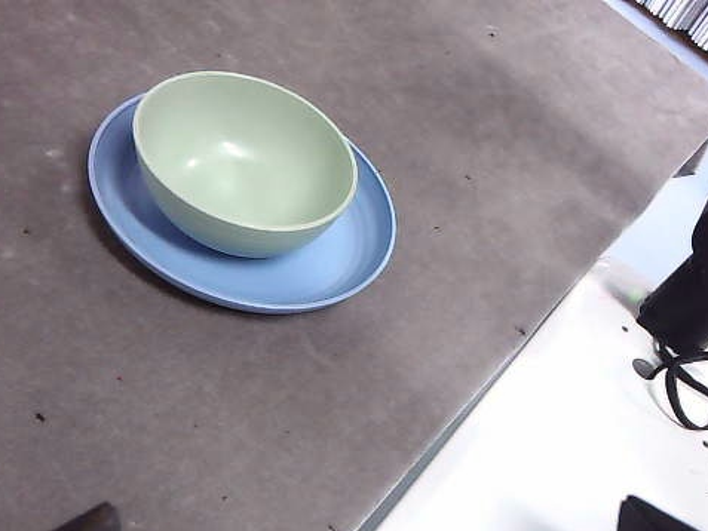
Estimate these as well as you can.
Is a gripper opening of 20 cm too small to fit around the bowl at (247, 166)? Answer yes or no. No
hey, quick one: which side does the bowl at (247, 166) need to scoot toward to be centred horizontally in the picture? Right
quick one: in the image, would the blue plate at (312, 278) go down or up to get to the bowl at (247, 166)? Up
